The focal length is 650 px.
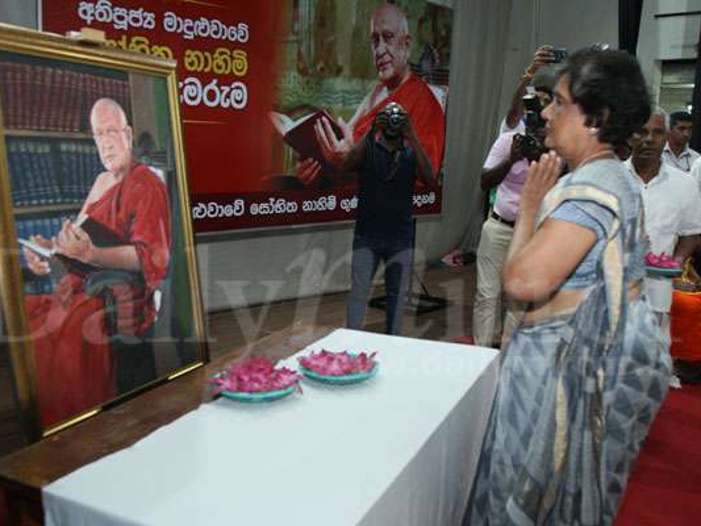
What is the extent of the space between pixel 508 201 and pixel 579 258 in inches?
74.3

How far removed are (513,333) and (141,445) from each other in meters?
0.80

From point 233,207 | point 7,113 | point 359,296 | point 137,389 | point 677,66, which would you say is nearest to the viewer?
point 7,113

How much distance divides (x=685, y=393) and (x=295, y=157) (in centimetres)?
283

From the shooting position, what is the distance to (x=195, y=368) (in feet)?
4.87

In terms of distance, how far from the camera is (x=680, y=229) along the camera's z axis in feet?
10.2

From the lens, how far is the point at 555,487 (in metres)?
1.31

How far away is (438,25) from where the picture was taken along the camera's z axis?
19.0ft

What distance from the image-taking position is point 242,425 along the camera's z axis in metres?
1.14

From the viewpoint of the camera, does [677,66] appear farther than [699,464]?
Yes

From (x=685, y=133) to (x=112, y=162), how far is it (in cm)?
455

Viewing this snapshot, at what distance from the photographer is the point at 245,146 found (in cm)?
425

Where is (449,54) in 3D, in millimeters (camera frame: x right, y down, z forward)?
(898, -1899, 5942)

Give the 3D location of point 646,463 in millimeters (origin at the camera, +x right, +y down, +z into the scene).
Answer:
(1147, 778, 2544)

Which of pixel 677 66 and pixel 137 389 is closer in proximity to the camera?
pixel 137 389

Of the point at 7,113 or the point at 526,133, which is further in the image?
the point at 526,133

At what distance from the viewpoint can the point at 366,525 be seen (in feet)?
2.88

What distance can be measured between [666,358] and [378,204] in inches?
69.5

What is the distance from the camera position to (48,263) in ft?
3.73

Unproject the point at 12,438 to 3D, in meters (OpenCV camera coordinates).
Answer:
(-1.26, 0.65, 2.40)

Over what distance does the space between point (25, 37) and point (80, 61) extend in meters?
0.12

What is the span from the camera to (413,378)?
1436 mm

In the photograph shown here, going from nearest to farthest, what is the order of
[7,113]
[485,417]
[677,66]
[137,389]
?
[7,113]
[137,389]
[485,417]
[677,66]
